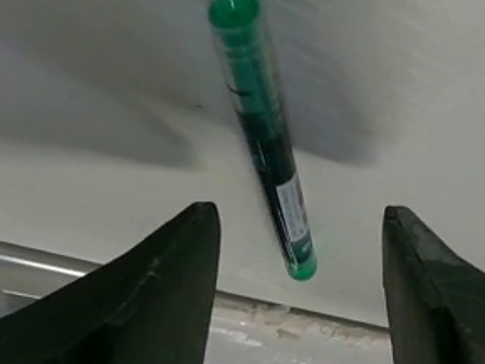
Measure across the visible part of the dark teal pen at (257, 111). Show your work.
True span ≈ 1.0 cm
Edges: (237, 117), (284, 104)
Span in pixels = √((284 - 237)² + (117 - 104)²) = 49 px
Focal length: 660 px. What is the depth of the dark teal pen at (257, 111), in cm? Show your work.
Distance = focal length · true span / span in pixels = 660 · 1.0 / 49 = 13.5 cm
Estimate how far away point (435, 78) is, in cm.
13.5
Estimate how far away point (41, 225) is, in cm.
18.2
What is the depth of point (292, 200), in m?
0.164
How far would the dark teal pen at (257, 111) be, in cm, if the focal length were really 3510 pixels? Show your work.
Distance = focal length · true span / span in pixels = 3510 · 1.0 / 49 = 71.6 cm
